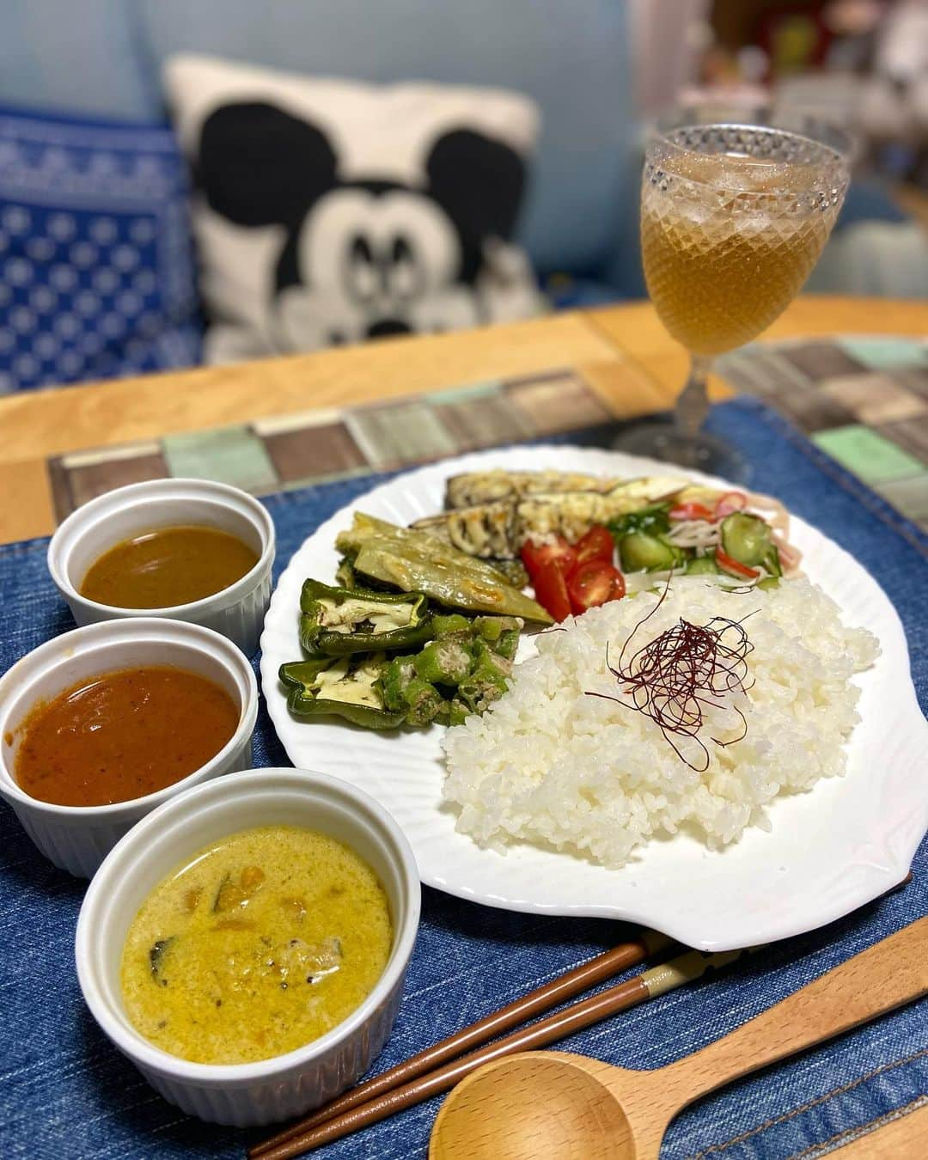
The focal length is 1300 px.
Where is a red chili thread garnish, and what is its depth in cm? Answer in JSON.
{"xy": [686, 676], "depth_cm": 41.9}
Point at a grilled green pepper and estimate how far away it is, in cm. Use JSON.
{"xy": [360, 619], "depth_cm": 43.6}
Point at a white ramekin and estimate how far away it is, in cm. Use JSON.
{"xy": [180, 842], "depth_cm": 36.6}
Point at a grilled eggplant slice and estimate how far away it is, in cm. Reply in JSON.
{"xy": [542, 516], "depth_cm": 49.5}
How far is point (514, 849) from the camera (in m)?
0.388
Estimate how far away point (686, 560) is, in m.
0.490
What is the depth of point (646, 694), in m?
0.416
